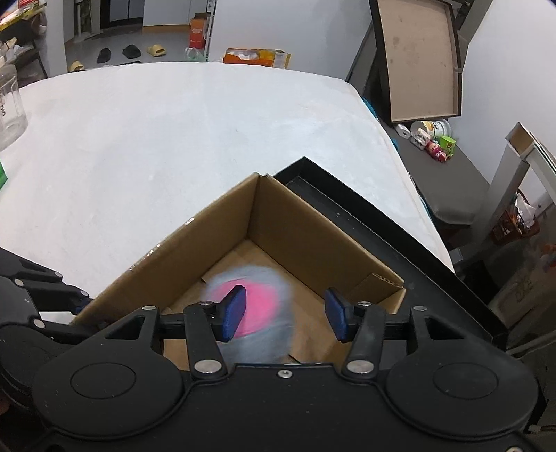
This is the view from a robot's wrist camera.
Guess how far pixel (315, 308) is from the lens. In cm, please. 25.2 cm.
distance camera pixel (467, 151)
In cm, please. 72.0 cm.
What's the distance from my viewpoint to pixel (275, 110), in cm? 46.1 cm.
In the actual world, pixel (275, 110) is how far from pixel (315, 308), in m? 0.377 m.
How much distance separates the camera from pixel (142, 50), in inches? 57.5 in.
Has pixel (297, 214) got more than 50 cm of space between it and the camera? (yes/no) No.
